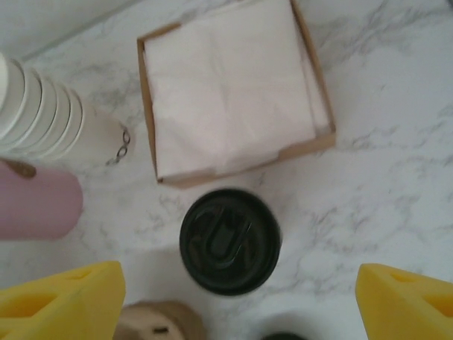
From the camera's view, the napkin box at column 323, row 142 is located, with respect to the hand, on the right.
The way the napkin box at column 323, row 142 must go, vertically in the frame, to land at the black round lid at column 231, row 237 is down.
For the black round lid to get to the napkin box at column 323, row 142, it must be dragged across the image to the right.
